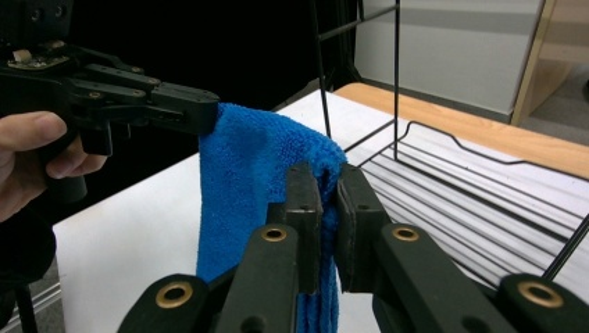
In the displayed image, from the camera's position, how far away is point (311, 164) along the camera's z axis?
115mm

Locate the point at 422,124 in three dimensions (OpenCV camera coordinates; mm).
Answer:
(196, -64, 458)

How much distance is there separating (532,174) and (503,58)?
113.8cm

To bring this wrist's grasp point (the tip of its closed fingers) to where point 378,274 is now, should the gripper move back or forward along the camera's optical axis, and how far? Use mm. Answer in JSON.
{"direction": "back", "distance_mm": 37}

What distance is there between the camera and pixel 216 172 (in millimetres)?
194

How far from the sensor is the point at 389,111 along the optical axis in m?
0.536

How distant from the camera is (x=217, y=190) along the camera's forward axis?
0.639 feet

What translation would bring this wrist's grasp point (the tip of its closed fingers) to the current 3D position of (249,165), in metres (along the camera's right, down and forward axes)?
(-0.035, -0.007, 0.063)

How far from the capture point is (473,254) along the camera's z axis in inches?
11.03

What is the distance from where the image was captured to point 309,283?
7.9 cm

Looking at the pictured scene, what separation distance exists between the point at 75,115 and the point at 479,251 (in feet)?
1.106

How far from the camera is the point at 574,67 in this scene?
1637 mm

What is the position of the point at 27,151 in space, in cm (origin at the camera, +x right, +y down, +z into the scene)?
(-18.7, -1.0, 21.0)

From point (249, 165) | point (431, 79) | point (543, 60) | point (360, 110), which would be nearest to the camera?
point (249, 165)

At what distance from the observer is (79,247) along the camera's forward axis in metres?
0.384

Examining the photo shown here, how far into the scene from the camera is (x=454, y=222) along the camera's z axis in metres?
0.311

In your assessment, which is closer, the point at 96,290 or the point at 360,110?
the point at 96,290

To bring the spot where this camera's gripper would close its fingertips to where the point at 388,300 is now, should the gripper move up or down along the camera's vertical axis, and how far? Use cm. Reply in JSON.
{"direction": "down", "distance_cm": 2.5}

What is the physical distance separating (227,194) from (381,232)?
13.3 centimetres

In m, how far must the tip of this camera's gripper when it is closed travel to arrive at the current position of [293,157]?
0.024

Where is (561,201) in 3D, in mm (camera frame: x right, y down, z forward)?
(274, 37, 306)

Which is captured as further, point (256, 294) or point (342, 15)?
point (342, 15)

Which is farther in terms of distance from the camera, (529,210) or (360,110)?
(360,110)

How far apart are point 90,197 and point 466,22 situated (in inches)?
70.84

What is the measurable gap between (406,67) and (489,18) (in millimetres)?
445

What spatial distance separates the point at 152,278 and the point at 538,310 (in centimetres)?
35.2

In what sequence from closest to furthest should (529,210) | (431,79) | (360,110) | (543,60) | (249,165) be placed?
(249,165)
(529,210)
(360,110)
(543,60)
(431,79)
